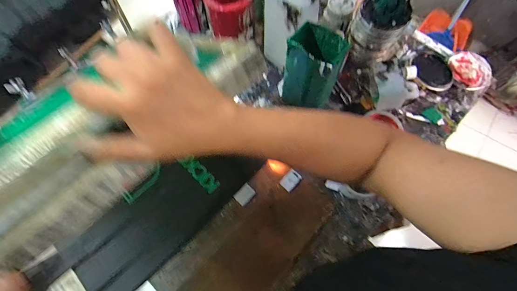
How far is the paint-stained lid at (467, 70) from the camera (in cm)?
65.3
